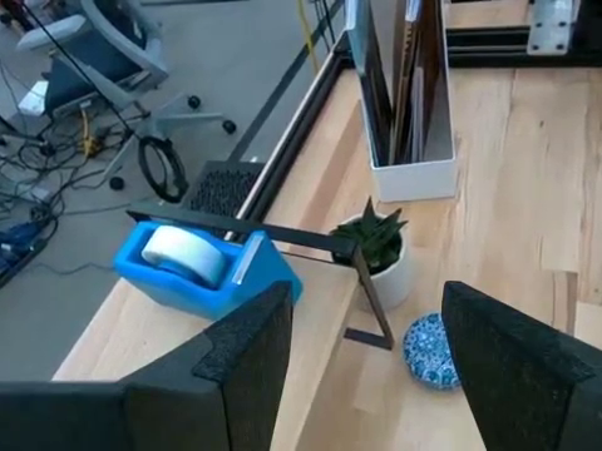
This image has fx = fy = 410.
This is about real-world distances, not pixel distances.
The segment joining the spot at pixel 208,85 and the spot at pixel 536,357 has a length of 2582 mm.
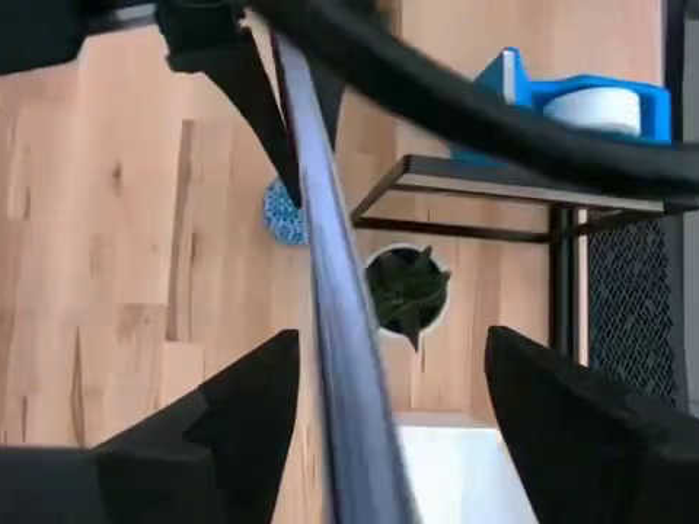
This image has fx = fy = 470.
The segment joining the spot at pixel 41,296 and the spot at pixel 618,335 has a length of 800 mm.
